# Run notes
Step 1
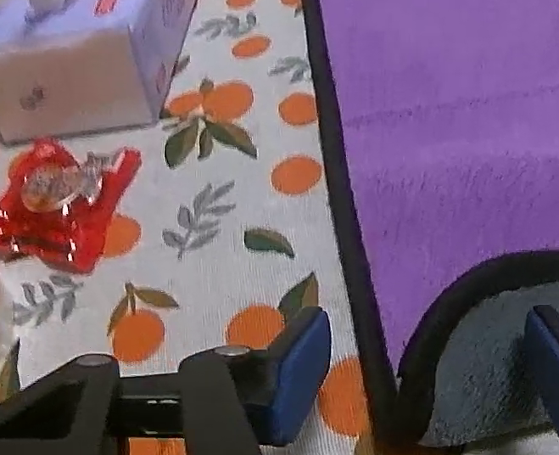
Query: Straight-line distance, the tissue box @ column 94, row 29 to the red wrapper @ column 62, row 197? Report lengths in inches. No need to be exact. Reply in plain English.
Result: 3 in
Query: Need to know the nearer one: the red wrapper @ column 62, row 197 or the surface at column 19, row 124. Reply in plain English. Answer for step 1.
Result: Going with the red wrapper @ column 62, row 197.
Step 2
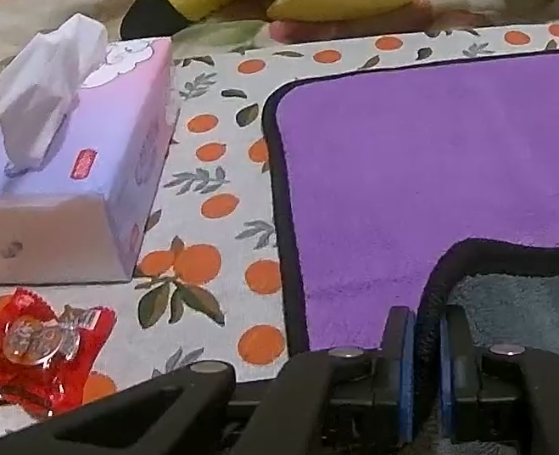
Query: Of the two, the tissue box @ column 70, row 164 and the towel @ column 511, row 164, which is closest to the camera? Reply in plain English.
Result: The tissue box, it seems.
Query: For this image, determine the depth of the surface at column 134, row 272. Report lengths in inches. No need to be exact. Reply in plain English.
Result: About 12 in from the camera.
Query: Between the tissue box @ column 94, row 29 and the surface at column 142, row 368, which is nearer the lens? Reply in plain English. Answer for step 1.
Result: The surface at column 142, row 368, I think.
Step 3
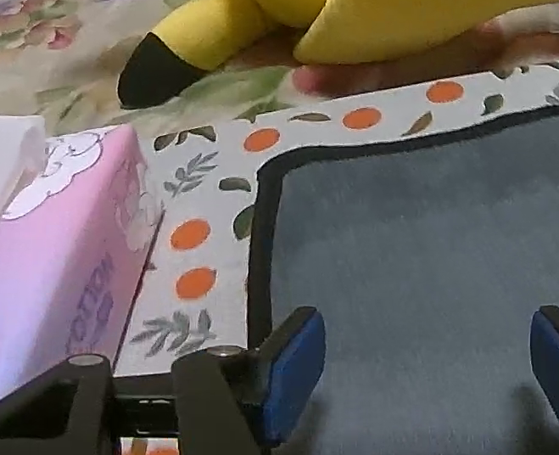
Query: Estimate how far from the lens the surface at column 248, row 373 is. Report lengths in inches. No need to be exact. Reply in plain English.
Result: About 4 in.
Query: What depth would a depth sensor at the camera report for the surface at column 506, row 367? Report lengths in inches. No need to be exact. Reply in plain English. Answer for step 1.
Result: It's roughly 6 in from the lens.
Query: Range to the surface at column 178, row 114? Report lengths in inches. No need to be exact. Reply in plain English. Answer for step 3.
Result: About 18 in from the camera.
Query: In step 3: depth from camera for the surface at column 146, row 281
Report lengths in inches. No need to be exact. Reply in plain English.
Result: Its depth is about 11 in.
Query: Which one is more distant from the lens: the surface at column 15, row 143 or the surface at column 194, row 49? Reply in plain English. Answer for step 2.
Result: The surface at column 194, row 49 is the farther one.
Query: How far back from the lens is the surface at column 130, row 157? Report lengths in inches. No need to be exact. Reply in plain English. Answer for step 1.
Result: The surface at column 130, row 157 sits about 11 in away.
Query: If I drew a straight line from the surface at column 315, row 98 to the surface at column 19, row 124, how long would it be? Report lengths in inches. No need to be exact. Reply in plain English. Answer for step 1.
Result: About 6 in, straight-line.
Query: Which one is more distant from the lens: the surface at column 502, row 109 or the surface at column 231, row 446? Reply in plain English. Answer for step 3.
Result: The surface at column 502, row 109 is deeper.
